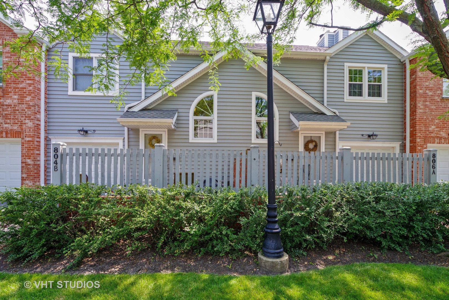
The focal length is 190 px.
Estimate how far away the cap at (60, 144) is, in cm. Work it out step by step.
Endpoints: (51, 142), (66, 144)
Actual size ≈ 29.3 cm
Apparent size = √((66 − 51)² + (144 − 142)²) = 15 px
Depth = focal length × actual size / apparent size = 190 × 29.3 / 15 = 371.1 cm
